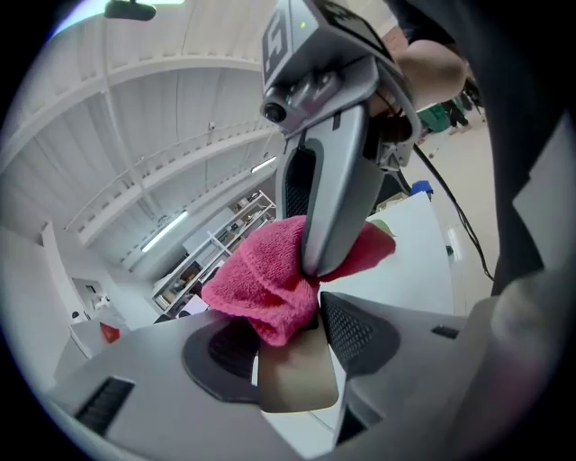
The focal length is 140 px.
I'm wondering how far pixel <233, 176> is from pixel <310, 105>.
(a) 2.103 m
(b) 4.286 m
b

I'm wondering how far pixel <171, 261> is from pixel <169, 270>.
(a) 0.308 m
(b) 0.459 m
b

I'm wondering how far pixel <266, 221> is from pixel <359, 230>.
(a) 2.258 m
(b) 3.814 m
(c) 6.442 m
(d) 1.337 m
b

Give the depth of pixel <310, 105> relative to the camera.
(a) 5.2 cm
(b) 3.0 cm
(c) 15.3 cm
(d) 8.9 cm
d

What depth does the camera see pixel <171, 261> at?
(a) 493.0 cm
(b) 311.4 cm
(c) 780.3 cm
b

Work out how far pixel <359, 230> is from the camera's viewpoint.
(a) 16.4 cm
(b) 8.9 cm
b

